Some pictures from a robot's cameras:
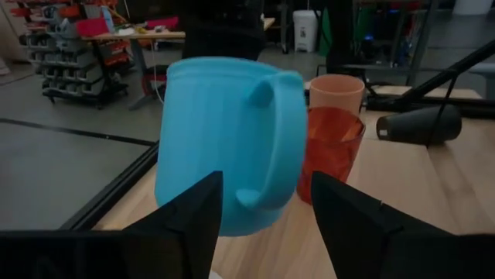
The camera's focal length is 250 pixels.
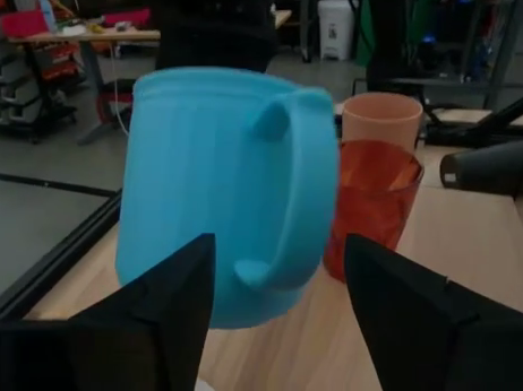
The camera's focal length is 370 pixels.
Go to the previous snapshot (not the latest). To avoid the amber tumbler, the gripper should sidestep left.
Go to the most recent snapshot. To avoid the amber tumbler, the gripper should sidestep left.
